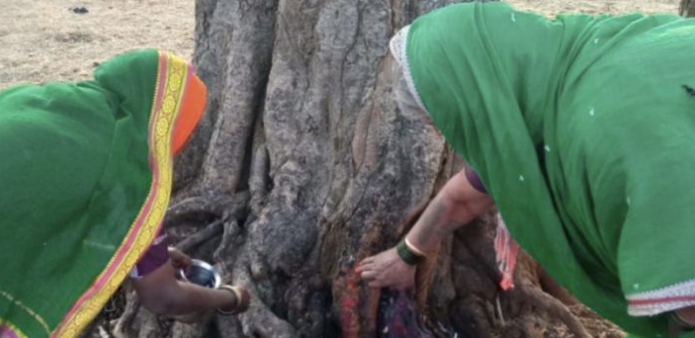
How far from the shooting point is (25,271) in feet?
6.82

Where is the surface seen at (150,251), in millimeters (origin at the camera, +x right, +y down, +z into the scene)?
(-524, 220, 2432)

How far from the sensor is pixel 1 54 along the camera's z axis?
691cm

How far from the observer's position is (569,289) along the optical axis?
7.16 ft

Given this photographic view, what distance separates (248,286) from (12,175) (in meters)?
1.49

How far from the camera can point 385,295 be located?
11.0 ft

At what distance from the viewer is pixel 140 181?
2.19 meters

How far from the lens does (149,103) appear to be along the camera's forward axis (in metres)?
2.25

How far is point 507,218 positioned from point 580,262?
0.61ft

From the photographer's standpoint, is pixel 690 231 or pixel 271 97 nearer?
pixel 690 231

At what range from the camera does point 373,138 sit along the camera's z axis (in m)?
3.24

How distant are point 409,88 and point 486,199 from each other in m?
0.60

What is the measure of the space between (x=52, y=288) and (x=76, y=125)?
1.26ft

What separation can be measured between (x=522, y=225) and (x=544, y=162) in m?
0.18

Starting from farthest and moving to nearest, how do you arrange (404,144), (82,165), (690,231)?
(404,144) > (82,165) > (690,231)

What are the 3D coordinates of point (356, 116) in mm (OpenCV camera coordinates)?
(31, -188, 3272)

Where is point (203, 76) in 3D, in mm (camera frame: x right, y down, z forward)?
(-579, -371, 3669)

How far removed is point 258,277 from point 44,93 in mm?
1452

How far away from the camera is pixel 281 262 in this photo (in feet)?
11.2

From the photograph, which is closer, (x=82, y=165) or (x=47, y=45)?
(x=82, y=165)

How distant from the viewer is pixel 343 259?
337 centimetres

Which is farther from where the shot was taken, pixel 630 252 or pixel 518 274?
pixel 518 274

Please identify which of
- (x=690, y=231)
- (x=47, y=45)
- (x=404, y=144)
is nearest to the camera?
(x=690, y=231)
